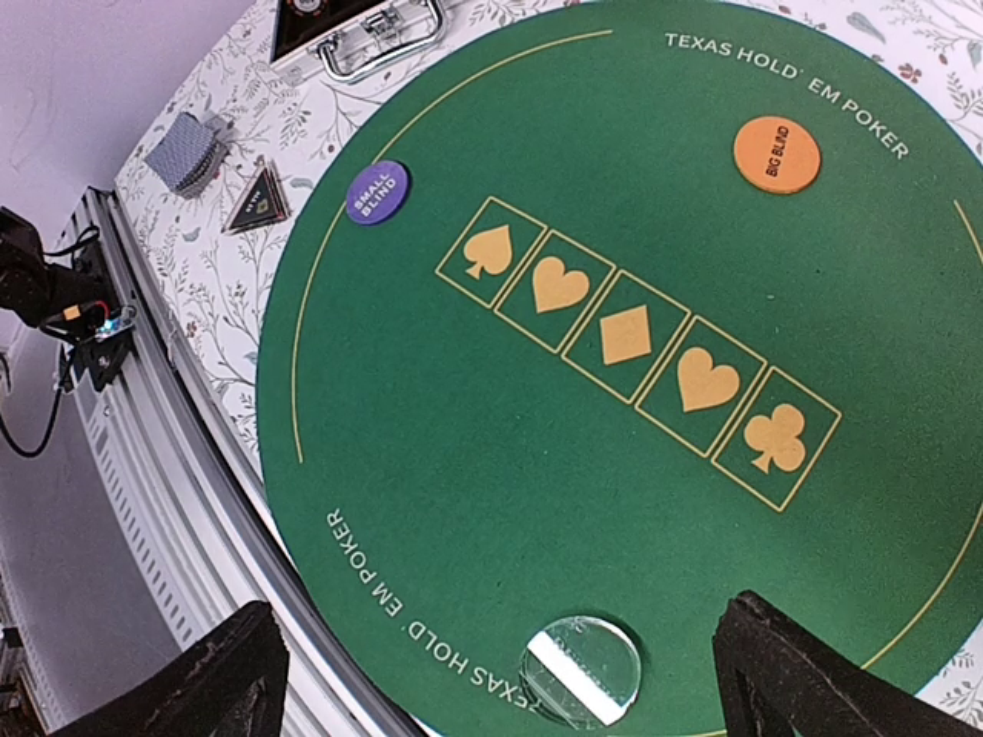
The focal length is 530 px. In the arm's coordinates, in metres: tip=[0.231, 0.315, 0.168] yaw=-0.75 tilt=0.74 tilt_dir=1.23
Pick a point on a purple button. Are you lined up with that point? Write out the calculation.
Purple button: at (380, 191)
Going straight down, the gripper lands at: (611, 543)
Offset right in the image ≈ -0.128 m
Offset up in the image ≈ 0.214 m
Image right, in the arm's axes = (cos(yaw), sin(yaw)) = (cos(-0.75), sin(-0.75)) = (0.732, -0.682)
Image up, in the arm's axes = (-sin(yaw), cos(yaw)) = (0.682, 0.732)
Move = offset right × image right + offset up × image up = -0.128 × (0.732, -0.682) + 0.214 × (0.682, 0.732) = (0.052, 0.244) m
New position = tip + move = (0.231, 0.315) + (0.052, 0.244) = (0.283, 0.559) m
Length of the move = √(0.052² + 0.244²) = 0.249 m
Lined up (within 0.02 m)? 0.249 ≥ 0.02, so no
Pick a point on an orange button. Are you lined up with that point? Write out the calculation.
Orange button: at (776, 154)
Going straight down, the gripper lands at: (611, 543)
Offset right in the image ≈ 0.109 m
Offset up in the image ≈ 0.192 m
Image right, in the arm's axes = (cos(yaw), sin(yaw)) = (cos(-0.75), sin(-0.75)) = (0.732, -0.682)
Image up, in the arm's axes = (-sin(yaw), cos(yaw)) = (0.682, 0.732)
Move = offset right × image right + offset up × image up = 0.109 × (0.732, -0.682) + 0.192 × (0.682, 0.732) = (0.211, 0.066) m
New position = tip + move = (0.231, 0.315) + (0.211, 0.066) = (0.442, 0.381) m
Length of the move = √(0.211² + 0.066²) = 0.221 m
Lined up (within 0.02 m)? 0.221 ≥ 0.02, so no
